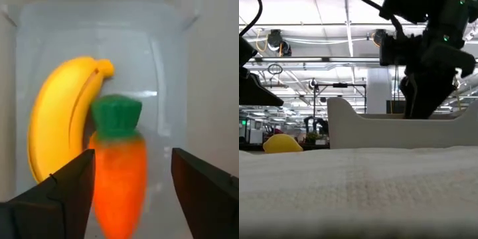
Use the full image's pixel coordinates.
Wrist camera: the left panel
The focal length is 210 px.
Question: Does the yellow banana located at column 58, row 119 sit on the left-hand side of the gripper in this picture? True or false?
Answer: True

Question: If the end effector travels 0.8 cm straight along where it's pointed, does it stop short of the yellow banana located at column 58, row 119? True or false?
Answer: True

